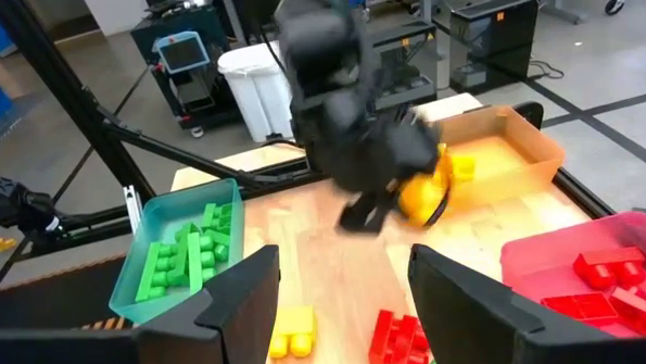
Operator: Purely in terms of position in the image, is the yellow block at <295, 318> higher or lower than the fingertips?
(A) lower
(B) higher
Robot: (A)
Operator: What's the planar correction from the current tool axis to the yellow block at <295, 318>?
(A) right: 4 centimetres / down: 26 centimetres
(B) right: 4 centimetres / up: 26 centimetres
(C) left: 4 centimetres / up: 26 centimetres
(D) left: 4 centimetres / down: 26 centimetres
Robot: (D)
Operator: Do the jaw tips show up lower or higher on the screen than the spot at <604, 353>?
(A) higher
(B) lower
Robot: (A)
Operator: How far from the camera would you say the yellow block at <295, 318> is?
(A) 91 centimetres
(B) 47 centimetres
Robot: (B)
